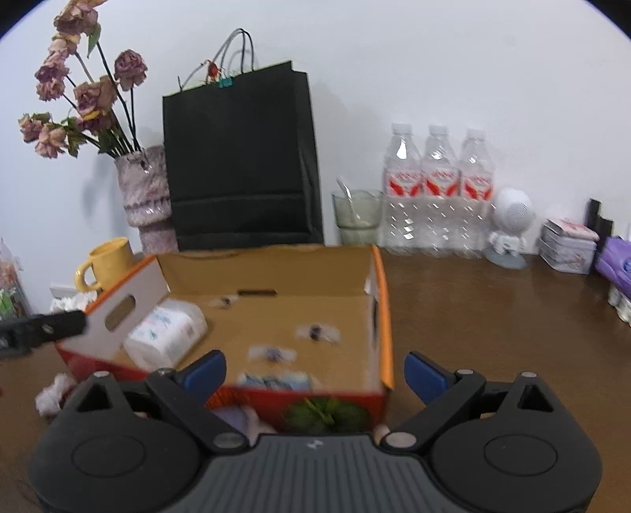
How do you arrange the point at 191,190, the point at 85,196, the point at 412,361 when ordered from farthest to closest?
the point at 85,196 → the point at 191,190 → the point at 412,361

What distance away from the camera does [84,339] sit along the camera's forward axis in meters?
0.259

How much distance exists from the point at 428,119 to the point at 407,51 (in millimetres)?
133

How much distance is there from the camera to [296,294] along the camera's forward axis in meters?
0.407

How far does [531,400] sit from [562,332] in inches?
12.77

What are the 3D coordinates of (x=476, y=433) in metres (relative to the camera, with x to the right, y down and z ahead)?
(0.036, 0.034, 0.053)

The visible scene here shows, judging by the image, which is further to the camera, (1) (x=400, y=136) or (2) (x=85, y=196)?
(2) (x=85, y=196)

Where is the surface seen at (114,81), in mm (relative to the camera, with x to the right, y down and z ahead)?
(-337, -338, 313)

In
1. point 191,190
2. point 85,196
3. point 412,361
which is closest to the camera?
point 412,361

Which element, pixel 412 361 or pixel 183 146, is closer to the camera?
pixel 412 361

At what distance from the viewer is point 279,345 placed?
31.6 cm

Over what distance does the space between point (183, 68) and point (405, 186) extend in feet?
1.669

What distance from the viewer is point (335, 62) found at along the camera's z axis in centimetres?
40.3

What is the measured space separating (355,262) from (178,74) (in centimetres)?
53.7

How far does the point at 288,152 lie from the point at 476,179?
30.0 cm

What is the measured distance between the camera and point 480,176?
1.311 ft

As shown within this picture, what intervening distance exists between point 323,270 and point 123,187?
1.401 feet

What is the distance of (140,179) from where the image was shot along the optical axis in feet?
1.486

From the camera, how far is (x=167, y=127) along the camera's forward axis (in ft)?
1.340

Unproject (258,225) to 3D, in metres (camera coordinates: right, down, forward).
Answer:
(-0.094, -0.092, 0.461)

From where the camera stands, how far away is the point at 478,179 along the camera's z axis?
1.321 feet

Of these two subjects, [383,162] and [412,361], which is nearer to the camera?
[412,361]

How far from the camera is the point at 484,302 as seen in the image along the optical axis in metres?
0.356
